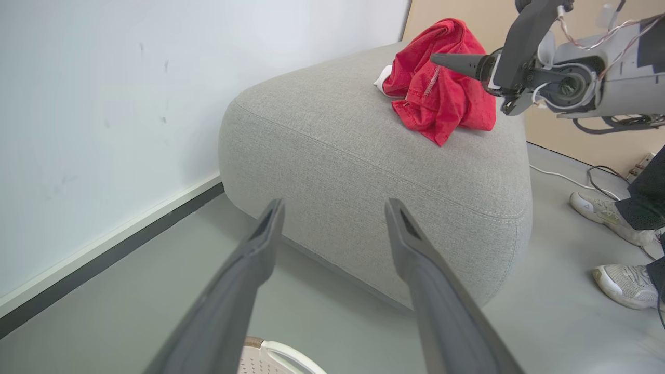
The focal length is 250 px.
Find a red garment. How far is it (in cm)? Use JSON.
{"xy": [447, 102], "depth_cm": 35.8}
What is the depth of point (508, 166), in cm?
37.5
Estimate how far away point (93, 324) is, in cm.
40.4
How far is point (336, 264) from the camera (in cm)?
45.2
